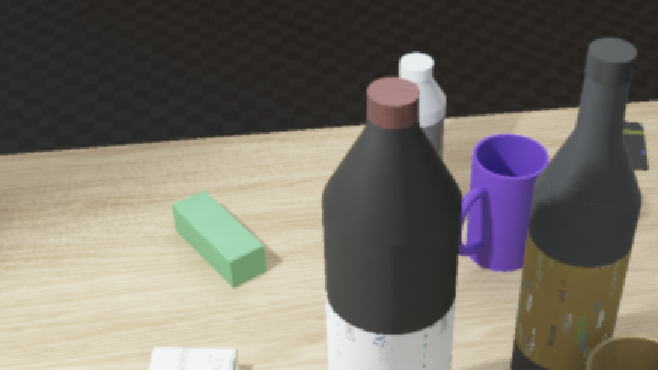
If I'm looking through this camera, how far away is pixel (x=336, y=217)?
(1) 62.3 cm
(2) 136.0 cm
(1) 62.3 cm
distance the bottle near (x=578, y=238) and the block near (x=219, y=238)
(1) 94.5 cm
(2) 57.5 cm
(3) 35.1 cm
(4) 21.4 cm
(3) 35.1 cm
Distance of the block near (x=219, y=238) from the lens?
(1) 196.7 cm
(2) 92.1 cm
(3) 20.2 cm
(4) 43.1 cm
(2) 92.1 cm
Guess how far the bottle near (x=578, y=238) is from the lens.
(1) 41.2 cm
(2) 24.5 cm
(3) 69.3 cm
(3) 69.3 cm
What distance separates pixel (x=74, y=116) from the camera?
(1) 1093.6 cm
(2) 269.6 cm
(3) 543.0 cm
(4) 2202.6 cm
(2) 269.6 cm
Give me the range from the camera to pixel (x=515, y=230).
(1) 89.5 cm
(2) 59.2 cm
(1) 89.5 cm
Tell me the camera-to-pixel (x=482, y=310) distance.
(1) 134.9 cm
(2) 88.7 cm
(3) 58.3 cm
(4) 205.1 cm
(2) 88.7 cm
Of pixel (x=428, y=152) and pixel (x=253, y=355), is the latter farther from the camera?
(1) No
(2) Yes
(2) Yes
